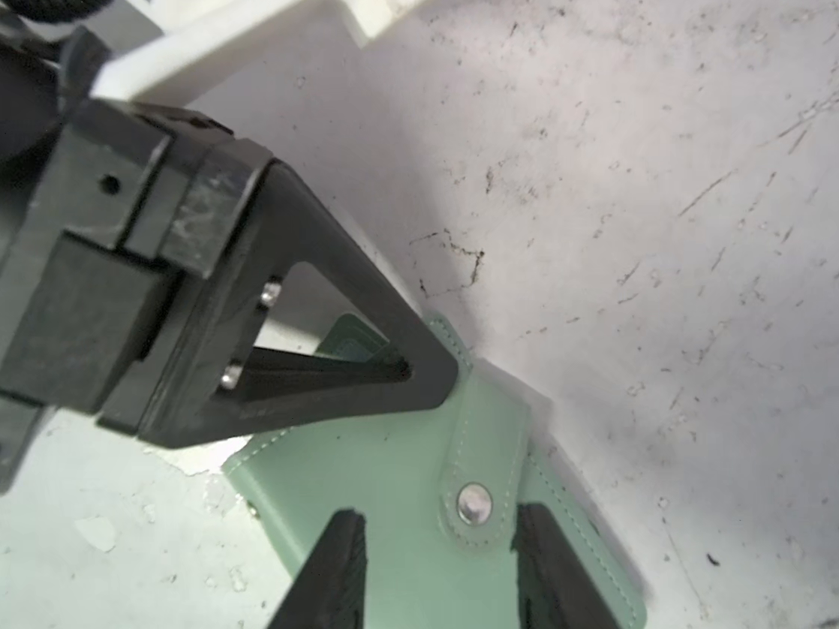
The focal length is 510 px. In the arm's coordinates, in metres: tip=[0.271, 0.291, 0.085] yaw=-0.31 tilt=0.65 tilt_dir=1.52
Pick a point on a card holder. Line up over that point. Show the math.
Card holder: pixel (392, 470)
Spot straight below the gripper: (477, 457)
Error right in the picture ≈ -0.025 m
Error up in the picture ≈ -0.004 m
Picture right, in the arm's axes = (cos(yaw), sin(yaw)) = (cos(-0.31), sin(-0.31)) = (0.952, -0.305)
Picture up, in the arm's axes = (-sin(yaw), cos(yaw)) = (0.305, 0.952)
Move = error right × picture right + error up × picture up = -0.025 × (0.952, -0.305) + (-0.004) × (0.305, 0.952) = (-0.025, 0.004) m
New position = tip + move = (0.271, 0.291) + (-0.025, 0.004) = (0.246, 0.295) m
Length of the move = √((-0.025)² + 0.004²) = 0.025 m
Already lined up (within 0.02 m)? 0.025 ≥ 0.02, so no
